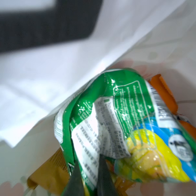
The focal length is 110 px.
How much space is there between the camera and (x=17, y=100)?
0.156 feet

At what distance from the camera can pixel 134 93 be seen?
0.082 metres

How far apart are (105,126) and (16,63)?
6.6cm

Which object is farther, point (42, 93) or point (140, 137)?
point (140, 137)

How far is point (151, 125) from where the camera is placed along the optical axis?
72 mm

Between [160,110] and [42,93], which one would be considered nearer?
[42,93]

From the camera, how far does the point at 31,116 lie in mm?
62

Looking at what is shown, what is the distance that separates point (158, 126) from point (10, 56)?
8.0cm

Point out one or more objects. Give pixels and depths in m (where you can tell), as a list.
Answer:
- orange packet (163, 94)
- crumpled green snack packet (115, 101): 0.082 m
- mustard-yellow packet (48, 173)

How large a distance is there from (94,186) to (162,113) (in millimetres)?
59

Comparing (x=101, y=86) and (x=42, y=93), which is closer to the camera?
(x=42, y=93)

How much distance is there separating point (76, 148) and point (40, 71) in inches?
2.02

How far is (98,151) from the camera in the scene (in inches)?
2.96

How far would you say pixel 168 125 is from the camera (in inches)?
2.65

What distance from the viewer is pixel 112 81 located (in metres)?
0.087

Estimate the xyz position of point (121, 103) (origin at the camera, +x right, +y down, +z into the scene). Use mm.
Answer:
(17, 4, 81)

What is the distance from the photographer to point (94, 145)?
74 mm

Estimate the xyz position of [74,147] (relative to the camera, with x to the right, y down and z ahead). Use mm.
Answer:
(-17, 32, 75)
